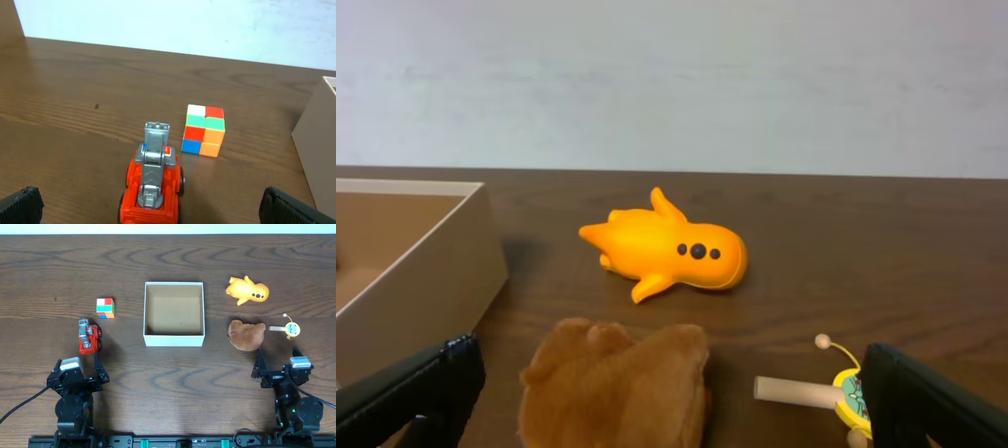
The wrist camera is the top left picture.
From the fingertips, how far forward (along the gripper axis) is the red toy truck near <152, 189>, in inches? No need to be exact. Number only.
4
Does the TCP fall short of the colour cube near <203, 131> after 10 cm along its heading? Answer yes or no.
Yes
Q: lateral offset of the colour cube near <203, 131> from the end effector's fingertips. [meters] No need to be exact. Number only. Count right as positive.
0.07
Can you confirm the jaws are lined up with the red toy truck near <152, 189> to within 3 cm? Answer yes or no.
No
